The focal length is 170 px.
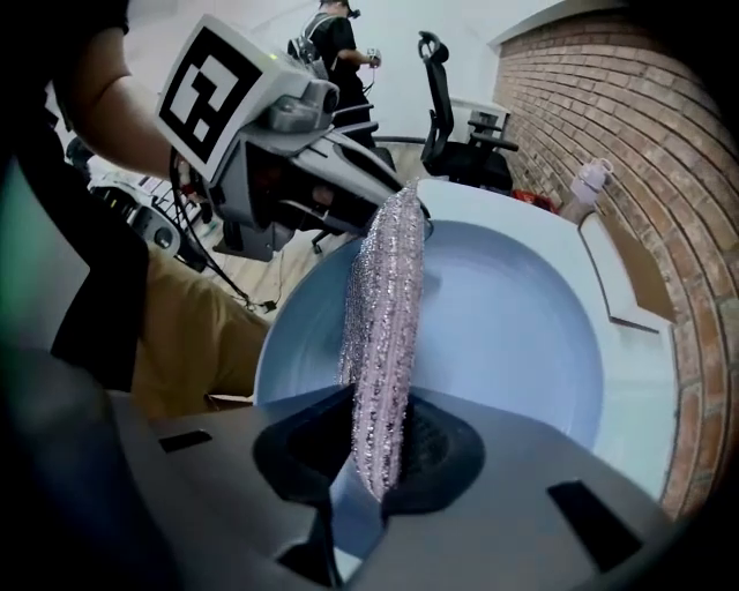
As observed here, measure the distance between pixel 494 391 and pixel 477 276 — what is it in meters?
0.098

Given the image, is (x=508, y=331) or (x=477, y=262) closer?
(x=508, y=331)

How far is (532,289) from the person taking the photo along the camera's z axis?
0.411 feet

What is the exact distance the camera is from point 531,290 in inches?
4.96

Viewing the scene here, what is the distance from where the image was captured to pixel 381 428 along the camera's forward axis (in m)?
0.063

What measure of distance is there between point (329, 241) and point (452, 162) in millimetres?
952

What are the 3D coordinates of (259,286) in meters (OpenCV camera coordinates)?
(-0.846, -0.082, 1.175)

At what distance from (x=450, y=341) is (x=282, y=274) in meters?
1.306

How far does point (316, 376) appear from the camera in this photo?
0.390 feet

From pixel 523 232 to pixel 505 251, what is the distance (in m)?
0.096

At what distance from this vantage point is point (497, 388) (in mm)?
108

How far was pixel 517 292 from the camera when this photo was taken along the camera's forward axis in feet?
0.432

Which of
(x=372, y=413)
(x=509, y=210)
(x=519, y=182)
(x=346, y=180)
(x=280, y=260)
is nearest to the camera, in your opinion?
(x=372, y=413)

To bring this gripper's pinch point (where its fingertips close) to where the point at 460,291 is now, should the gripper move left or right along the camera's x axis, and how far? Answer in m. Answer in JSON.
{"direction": "right", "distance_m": 0.082}

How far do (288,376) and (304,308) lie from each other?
50 millimetres

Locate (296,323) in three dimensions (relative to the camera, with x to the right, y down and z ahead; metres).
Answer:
(-0.055, 0.018, 0.119)

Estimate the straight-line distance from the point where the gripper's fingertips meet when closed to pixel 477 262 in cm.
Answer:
13.9

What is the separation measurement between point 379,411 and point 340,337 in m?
0.075

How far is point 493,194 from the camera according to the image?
0.211m

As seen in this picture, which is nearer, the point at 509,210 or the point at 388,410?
the point at 388,410

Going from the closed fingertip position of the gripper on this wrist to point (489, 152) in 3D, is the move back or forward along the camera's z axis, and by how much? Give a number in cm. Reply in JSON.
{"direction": "forward", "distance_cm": 53.5}

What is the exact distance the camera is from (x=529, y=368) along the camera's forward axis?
0.108 m

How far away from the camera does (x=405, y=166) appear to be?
1574 millimetres

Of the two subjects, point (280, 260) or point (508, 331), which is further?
point (280, 260)

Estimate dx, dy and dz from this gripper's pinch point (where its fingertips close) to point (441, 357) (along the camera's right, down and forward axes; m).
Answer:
(0.059, -0.008, 0.019)

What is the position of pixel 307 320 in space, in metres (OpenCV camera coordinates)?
(-0.048, 0.017, 0.124)

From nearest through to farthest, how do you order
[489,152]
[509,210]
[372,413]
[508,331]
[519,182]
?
[372,413] < [508,331] < [509,210] < [489,152] < [519,182]
